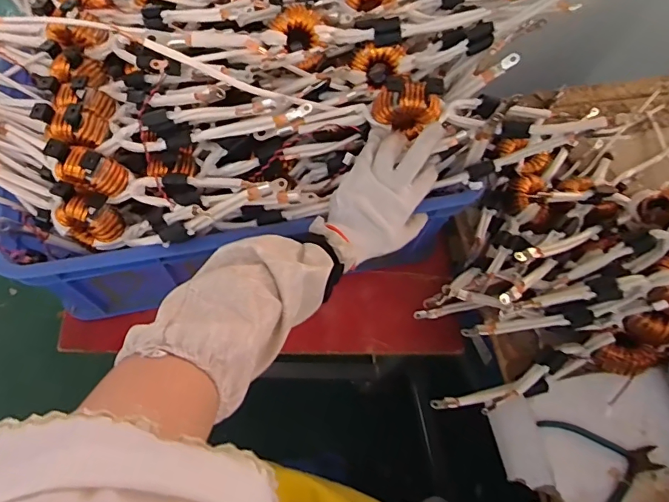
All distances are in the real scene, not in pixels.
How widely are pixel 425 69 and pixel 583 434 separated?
19.76 inches

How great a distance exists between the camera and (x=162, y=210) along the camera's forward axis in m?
0.514

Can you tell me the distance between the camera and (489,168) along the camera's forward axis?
1.899 feet

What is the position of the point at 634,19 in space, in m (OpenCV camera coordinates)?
(0.786, -0.611, 1.290)

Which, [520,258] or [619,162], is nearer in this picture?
[520,258]

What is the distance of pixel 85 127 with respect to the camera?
510 mm

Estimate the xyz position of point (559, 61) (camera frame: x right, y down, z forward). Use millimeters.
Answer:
(695, -591, 1504)

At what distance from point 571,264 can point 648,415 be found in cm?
21.8

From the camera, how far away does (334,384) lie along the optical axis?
1.717 m

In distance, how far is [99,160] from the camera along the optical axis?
0.492m

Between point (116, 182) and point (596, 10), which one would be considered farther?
point (596, 10)

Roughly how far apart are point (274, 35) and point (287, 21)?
0.026 meters

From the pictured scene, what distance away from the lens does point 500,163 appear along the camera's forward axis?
1.884ft

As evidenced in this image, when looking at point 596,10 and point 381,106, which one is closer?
point 381,106

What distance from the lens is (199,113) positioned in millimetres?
520

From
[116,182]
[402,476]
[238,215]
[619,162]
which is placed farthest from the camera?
[402,476]

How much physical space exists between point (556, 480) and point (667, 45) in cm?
115.4

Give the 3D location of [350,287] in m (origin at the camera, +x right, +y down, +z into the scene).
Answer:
(0.023, 0.058, 0.737)

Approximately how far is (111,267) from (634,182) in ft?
2.662

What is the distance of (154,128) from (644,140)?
805 millimetres

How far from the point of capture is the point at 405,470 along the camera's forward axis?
1344 millimetres

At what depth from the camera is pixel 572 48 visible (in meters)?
1.458

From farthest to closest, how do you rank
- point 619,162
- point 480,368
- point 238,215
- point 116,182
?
1. point 480,368
2. point 619,162
3. point 238,215
4. point 116,182
